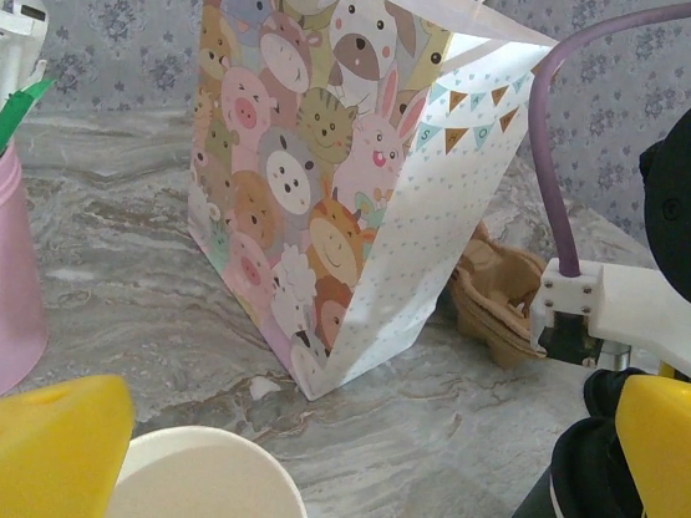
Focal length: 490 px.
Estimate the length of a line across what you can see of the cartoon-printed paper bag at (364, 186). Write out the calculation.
Real size ≈ 23.5 cm
Edge pixels: (196, 102), (469, 238)
Apparent size = √((469 - 196)² + (238 - 102)²) = 305 px
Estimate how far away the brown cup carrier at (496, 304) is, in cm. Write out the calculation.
Real size ≈ 11.2 cm
Edge pixels: (496, 243), (496, 362)
Apparent size = 362 - 243 = 119 px
Distance from the camera = focal length · real size / apparent size = 490 · 11.2 / 119 = 46.1 cm
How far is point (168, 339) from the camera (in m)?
0.364
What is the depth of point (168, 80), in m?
0.642
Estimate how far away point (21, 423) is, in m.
0.070
